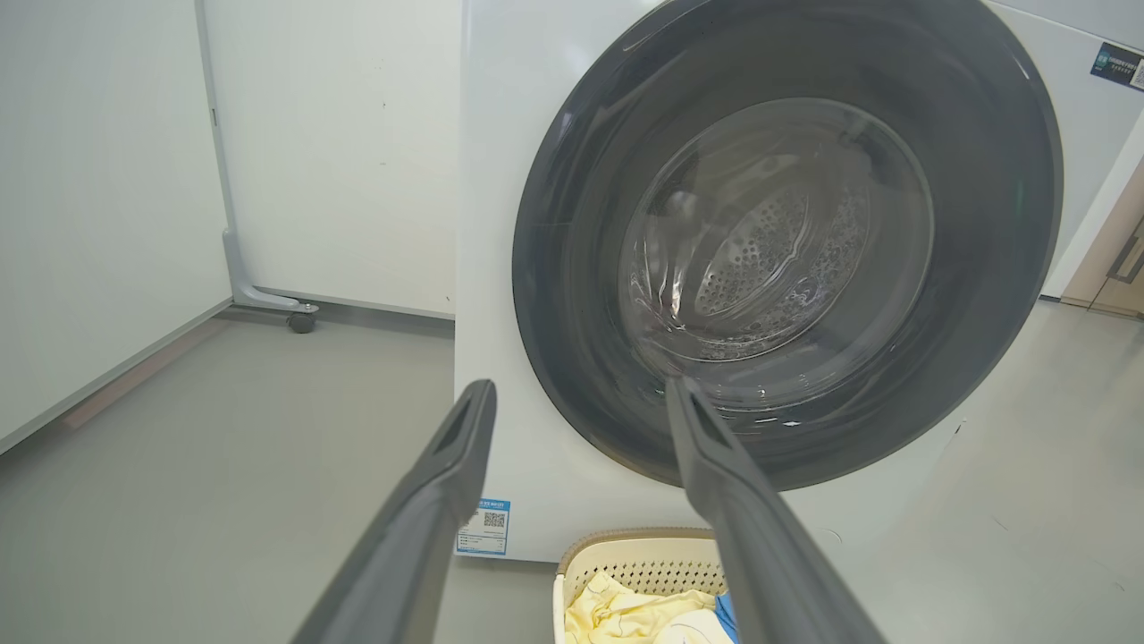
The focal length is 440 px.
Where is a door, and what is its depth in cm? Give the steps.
Pixel: (983, 295)
Edges: (513, 245), (1054, 245)
Apparent span = 1054 − 513 = 541 px
Physical span ≈ 39.6 cm
Depth = focal length × physical span / apparent span = 440 × 39.6 / 541 = 32.2 cm
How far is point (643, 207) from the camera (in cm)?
35.8
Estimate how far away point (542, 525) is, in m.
0.510
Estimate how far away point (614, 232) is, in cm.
35.3
